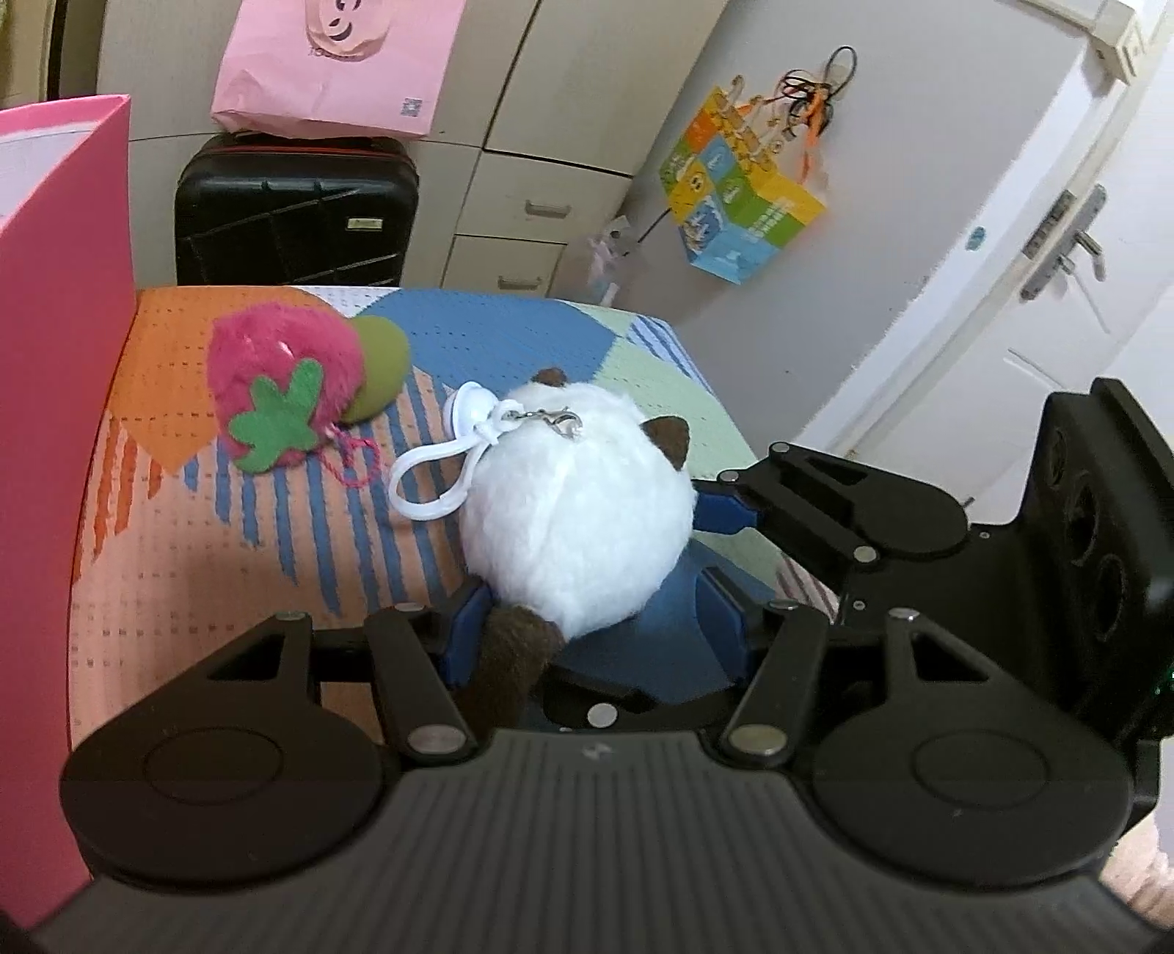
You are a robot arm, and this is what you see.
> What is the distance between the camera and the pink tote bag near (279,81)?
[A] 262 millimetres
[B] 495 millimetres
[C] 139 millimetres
B
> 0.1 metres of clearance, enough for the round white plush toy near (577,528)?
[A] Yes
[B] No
A
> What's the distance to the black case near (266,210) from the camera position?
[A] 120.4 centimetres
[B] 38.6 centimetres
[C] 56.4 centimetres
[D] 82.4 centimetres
C
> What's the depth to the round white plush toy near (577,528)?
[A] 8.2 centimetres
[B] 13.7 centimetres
B
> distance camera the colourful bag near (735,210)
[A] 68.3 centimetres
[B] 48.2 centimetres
A
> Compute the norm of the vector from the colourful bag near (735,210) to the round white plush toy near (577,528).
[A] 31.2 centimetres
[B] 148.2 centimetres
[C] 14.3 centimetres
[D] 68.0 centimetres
D
